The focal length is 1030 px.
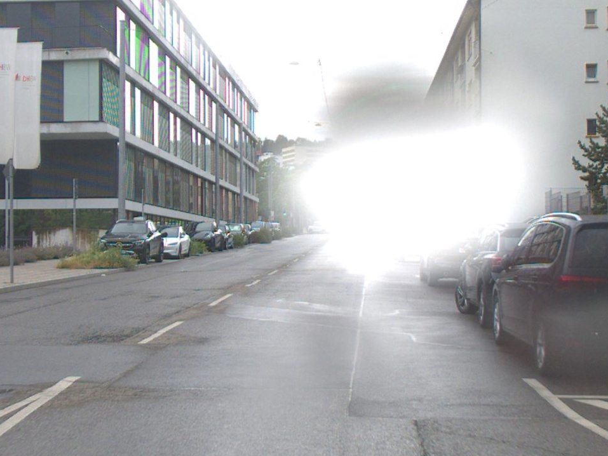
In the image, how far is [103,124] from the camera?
52.3 m

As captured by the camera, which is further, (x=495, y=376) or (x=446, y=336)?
(x=446, y=336)

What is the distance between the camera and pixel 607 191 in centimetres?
3934

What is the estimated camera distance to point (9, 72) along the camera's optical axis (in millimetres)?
35267

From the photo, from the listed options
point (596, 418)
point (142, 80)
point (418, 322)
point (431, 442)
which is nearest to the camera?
point (431, 442)

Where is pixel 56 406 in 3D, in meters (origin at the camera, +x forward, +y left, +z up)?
(8.68, 2.10, -1.44)

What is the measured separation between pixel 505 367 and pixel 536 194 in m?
44.1

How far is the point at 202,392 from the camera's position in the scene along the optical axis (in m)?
9.59

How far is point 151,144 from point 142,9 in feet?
26.1

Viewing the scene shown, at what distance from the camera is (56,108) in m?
53.0

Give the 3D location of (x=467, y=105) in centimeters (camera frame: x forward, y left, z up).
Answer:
(6136, -980, 696)

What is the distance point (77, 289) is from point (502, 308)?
1389 centimetres

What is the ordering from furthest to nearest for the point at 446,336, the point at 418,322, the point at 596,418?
the point at 418,322 > the point at 446,336 > the point at 596,418

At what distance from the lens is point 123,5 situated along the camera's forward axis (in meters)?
56.4

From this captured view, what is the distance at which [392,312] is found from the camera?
1829 centimetres

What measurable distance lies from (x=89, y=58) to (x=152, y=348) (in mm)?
41788

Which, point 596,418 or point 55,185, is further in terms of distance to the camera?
point 55,185

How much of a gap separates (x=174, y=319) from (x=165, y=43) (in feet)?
176

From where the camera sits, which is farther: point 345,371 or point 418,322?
point 418,322

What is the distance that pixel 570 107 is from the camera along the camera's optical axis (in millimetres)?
54049

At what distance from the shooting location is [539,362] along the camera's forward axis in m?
10.5

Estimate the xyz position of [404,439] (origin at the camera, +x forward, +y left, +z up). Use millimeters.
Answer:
(7359, -716, -1447)

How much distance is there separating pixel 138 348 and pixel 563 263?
5.42m
